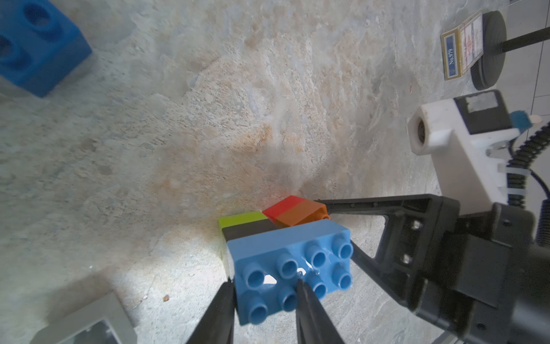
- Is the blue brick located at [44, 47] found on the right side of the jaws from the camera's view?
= Nope.
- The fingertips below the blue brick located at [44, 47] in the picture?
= Yep.
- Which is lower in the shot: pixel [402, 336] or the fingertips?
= Pixel [402, 336].
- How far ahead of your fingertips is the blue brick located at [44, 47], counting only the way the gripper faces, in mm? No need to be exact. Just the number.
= 22
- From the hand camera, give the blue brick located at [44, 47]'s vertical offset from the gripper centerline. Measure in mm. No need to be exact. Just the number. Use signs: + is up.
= 98
